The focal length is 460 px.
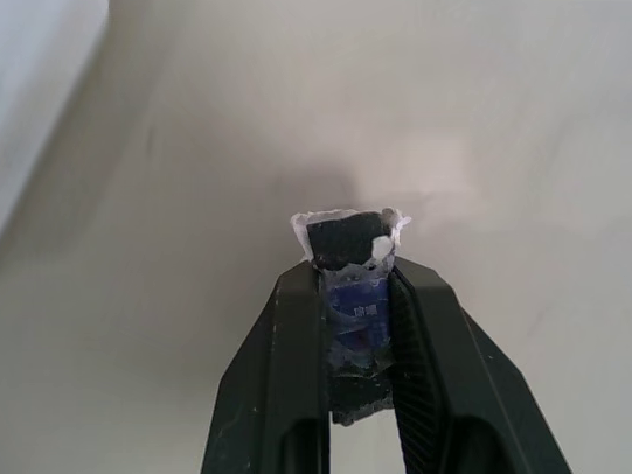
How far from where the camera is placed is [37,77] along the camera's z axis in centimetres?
9.4

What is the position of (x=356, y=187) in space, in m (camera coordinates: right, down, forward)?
(0.010, -0.012, 0.110)

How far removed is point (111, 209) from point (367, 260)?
0.06 metres

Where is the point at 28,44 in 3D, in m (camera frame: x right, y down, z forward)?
(-0.059, -0.040, 0.094)

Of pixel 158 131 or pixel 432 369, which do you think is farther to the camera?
pixel 158 131

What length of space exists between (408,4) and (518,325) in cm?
8.3

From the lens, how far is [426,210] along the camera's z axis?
11.2 cm

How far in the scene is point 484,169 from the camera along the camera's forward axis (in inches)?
4.47

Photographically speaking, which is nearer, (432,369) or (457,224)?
(432,369)

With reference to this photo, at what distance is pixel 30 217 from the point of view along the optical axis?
10.1cm

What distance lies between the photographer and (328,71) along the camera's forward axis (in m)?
0.11

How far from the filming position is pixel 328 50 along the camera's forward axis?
10.7cm

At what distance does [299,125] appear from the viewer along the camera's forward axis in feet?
0.35

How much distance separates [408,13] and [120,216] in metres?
0.08

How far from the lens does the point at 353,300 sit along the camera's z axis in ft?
0.28

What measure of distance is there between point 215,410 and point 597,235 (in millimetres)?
103

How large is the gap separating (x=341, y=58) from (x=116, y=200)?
0.06 metres

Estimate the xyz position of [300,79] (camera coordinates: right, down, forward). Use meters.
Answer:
(-0.004, -0.036, 0.106)

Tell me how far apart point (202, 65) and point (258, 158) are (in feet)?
0.08

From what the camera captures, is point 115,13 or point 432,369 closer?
point 432,369

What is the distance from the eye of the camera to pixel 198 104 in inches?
4.04
